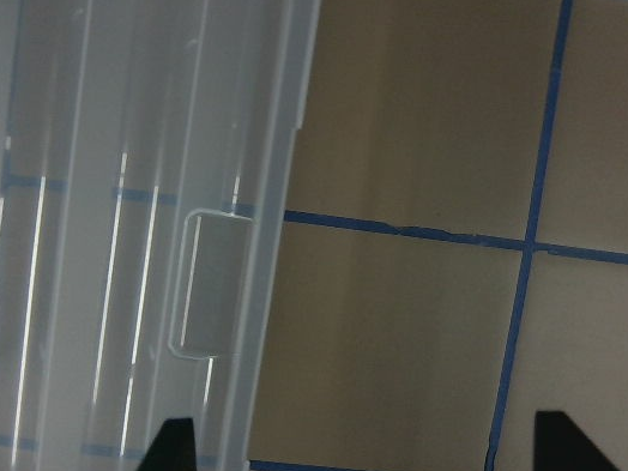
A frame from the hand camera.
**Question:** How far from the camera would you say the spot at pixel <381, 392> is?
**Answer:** roughly 52.5 centimetres

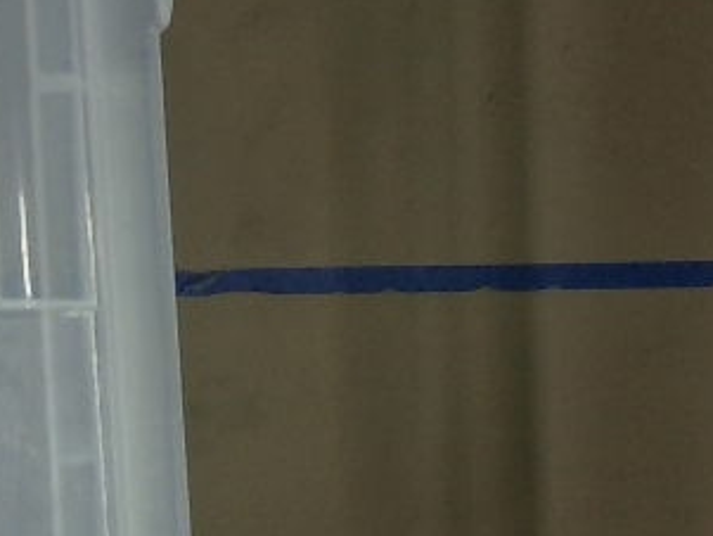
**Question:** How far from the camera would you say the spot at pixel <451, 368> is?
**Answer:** roughly 41.7 centimetres

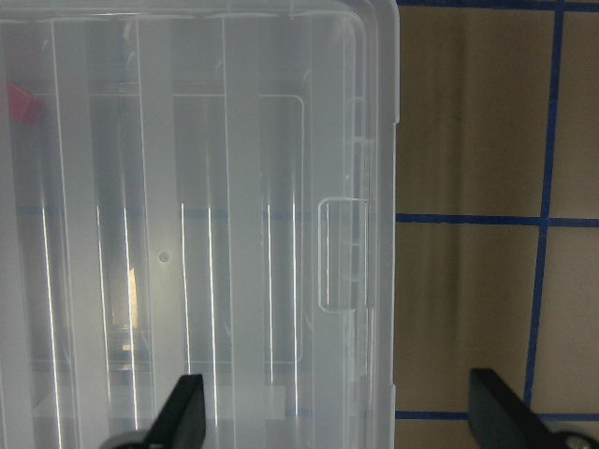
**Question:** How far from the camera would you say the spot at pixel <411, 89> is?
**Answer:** roughly 48.3 centimetres

